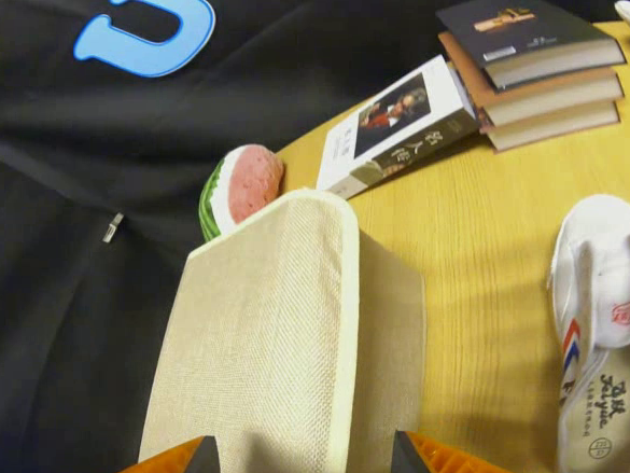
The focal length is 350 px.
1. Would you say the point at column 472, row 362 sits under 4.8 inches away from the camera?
No.
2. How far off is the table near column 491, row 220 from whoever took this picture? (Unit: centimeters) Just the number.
33.7
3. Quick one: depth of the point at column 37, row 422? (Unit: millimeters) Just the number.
619
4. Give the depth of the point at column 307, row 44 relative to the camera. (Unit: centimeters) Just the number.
65.7
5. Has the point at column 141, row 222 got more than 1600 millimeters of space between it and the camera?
No.
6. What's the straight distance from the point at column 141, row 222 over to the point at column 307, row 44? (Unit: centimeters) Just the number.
85.7
